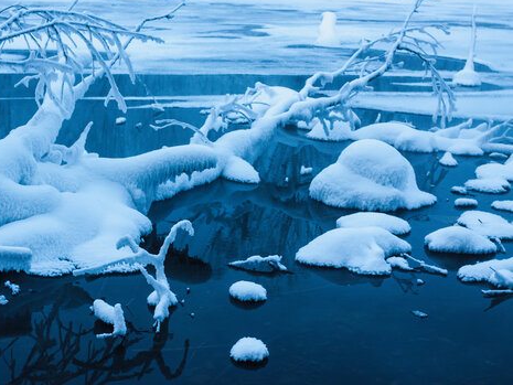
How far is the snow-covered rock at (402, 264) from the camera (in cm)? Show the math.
Opposite edges: (386, 261), (413, 268)
Physical span ≈ 26.6 cm
Apparent span = √((413 - 386)² + (268 - 261)²) = 28 px
Focal length ≈ 660 px
Depth = focal length · physical span / apparent span = 660 · 26.6 / 28 = 627.0 cm
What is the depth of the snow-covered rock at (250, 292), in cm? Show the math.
Opposite edges: (228, 289), (267, 294)
Physical span ≈ 33.8 cm
Apparent span = √((267 - 228)² + (294 - 289)²) = 39 px
Depth = focal length · physical span / apparent span = 660 · 33.8 / 39 = 572.0 cm
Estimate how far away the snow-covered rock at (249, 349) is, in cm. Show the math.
Opposite edges: (229, 352), (269, 353)
Physical span ≈ 28.0 cm
Apparent span = √((269 - 229)² + (353 - 352)²) = 40 px
Depth = focal length · physical span / apparent span = 660 · 28.0 / 40 = 462.0 cm
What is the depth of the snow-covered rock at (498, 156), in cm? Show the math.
Opposite edges: (488, 154), (508, 157)
Physical span ≈ 34.6 cm
Apparent span = √((508 - 488)² + (157 - 154)²) = 20 px
Depth = focal length · physical span / apparent span = 660 · 34.6 / 20 = 1141.8 cm
